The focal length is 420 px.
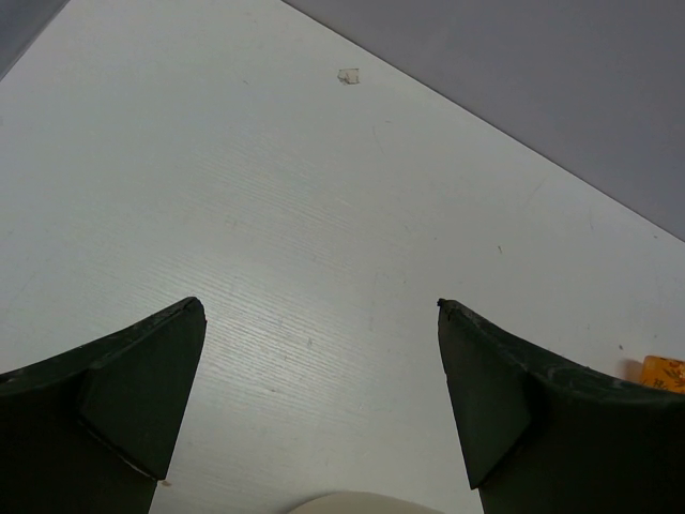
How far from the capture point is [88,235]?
335 millimetres

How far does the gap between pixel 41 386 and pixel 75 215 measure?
0.315 metres

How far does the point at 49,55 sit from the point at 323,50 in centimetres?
27.0

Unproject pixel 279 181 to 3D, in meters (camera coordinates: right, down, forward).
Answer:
(-0.053, -0.078, 0.410)

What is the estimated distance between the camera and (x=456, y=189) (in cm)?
49.1

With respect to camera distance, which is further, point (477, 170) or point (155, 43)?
point (477, 170)

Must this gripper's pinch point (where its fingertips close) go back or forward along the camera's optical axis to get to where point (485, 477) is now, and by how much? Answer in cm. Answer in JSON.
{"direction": "back", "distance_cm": 4.7}

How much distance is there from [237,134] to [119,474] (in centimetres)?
36.3

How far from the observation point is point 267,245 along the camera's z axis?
387 mm

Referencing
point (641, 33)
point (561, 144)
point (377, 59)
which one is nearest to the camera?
point (641, 33)

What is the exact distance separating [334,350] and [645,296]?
18.10 inches

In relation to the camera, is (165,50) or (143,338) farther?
(165,50)

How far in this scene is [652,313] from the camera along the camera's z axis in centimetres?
55.6

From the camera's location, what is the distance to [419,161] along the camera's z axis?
18.97 inches

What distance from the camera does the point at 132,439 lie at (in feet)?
0.316

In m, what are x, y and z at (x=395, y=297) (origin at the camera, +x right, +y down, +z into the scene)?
(0.061, 0.036, 0.420)

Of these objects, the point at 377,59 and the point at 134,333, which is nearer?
the point at 134,333

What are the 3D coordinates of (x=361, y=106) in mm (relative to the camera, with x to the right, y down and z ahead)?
(30, -175, 475)

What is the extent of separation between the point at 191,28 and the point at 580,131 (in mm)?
467

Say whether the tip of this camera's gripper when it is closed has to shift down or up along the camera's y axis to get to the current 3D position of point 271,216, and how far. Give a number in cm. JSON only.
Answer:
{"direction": "up", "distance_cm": 5.8}

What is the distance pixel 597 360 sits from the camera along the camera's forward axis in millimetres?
495

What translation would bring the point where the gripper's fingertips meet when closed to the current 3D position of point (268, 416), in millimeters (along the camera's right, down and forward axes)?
(-49, 111, 195)

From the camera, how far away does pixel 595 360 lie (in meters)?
0.493

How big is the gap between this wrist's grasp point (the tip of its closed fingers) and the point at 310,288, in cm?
24.2

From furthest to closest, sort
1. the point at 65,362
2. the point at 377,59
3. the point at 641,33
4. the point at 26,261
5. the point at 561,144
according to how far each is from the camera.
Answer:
the point at 561,144
the point at 377,59
the point at 641,33
the point at 26,261
the point at 65,362

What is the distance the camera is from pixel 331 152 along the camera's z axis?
1.450 ft

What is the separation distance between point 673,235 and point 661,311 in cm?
13.8
